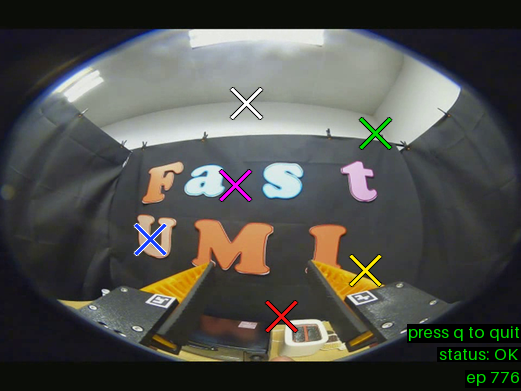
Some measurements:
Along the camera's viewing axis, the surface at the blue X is 85.6 centimetres out.
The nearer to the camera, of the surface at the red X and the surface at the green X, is the surface at the red X.
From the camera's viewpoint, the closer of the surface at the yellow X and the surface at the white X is the surface at the yellow X.
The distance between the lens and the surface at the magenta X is 91.3 centimetres.
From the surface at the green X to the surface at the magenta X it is 254.1 centimetres.
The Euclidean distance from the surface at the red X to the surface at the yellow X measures 47.5 centimetres.
